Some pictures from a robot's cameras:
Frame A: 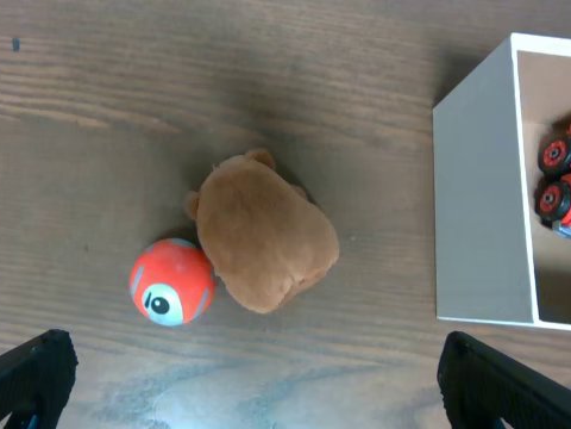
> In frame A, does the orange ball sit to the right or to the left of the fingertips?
left
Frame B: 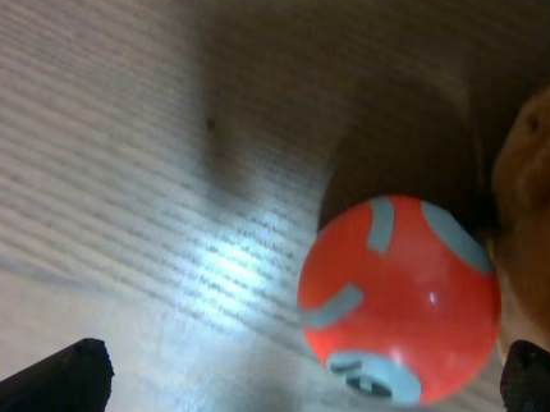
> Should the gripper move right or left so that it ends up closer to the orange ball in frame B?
right
